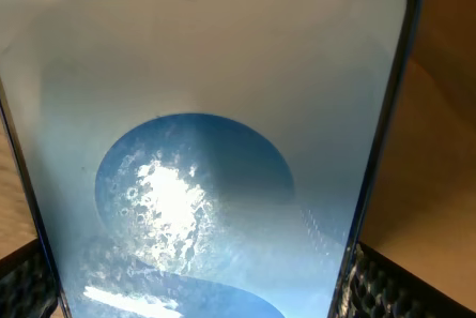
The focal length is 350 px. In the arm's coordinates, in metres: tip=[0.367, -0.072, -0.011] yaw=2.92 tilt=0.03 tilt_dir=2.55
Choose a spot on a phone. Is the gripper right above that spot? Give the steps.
Phone: at (194, 66)
Where the gripper would land: (195, 260)
Error right in the picture ~ 0.000 m
Error up in the picture ~ 0.055 m
Picture right, in the arm's axes = (cos(yaw), sin(yaw)) = (cos(2.92), sin(2.92)) = (-0.976, 0.220)
Picture up, in the arm's axes = (-sin(yaw), cos(yaw)) = (-0.220, -0.976)
Move = error right * picture right + error up * picture up = 0.000 * (-0.976, 0.220) + 0.055 * (-0.220, -0.976) = (-0.012, -0.054) m
New position = tip + move = (0.367, -0.072) + (-0.012, -0.054) = (0.355, -0.126) m
Length of the move = sqrt((-0.012)**2 + (-0.054)**2) = 0.055 m
Lined up (within 0.02 m)? 0.055 >= 0.02, so no
